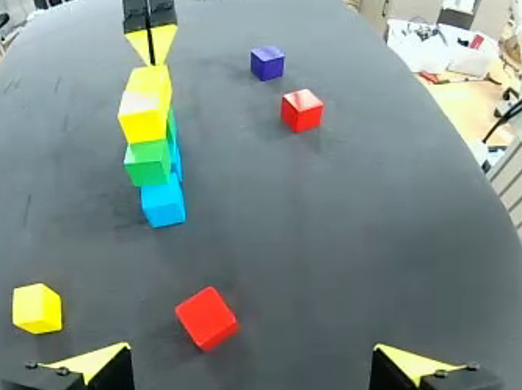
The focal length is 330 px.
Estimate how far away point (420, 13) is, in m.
1.532
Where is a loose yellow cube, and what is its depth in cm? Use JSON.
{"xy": [39, 307], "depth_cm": 20.3}
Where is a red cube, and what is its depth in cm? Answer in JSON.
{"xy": [207, 314], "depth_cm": 20.6}
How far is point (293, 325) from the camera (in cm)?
23.2
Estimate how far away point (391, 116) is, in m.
0.343
